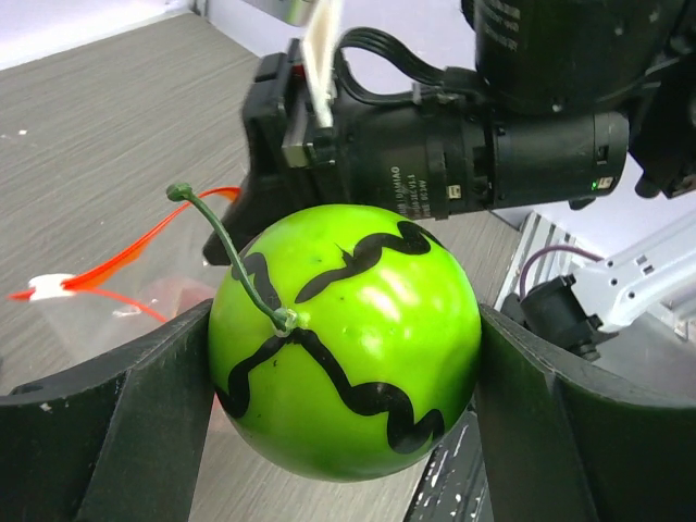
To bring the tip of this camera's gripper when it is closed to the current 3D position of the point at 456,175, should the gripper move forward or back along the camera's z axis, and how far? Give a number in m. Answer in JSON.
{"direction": "forward", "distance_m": 0.019}

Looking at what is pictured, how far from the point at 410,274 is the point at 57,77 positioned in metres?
0.661

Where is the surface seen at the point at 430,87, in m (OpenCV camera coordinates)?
(0.033, -0.071, 0.172)

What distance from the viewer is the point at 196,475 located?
12.0cm

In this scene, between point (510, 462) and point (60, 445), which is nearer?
point (60, 445)

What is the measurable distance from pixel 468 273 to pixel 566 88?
492mm

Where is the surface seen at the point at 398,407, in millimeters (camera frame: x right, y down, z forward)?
(12, 35, 102)

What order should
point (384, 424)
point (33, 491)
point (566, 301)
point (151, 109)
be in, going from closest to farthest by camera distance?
point (33, 491) < point (384, 424) < point (566, 301) < point (151, 109)

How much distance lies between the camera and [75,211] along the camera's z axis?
1.527ft

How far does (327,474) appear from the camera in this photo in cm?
10.9

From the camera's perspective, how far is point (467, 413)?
1.575 ft

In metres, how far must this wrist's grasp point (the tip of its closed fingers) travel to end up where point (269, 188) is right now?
0.069

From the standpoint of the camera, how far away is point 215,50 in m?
0.716

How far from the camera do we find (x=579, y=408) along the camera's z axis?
0.239ft

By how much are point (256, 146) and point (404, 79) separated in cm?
60.3

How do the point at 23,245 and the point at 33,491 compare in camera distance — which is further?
the point at 23,245

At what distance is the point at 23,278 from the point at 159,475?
0.414m

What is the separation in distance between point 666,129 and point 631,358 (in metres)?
0.587

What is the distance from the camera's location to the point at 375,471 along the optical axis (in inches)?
4.26

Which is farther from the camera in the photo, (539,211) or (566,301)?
(539,211)

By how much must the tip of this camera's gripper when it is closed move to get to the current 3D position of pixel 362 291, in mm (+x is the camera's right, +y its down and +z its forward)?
(6, -10, -45)

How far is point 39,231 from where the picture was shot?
439mm

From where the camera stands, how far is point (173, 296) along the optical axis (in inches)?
17.63

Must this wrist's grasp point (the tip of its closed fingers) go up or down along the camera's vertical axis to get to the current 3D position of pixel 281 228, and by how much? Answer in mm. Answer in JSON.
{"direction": "up", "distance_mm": 27}

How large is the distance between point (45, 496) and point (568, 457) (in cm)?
8.6

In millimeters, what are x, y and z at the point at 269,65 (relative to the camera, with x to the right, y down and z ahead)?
(-33, -81, 175)

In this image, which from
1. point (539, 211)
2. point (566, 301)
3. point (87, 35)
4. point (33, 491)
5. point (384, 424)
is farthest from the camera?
point (539, 211)
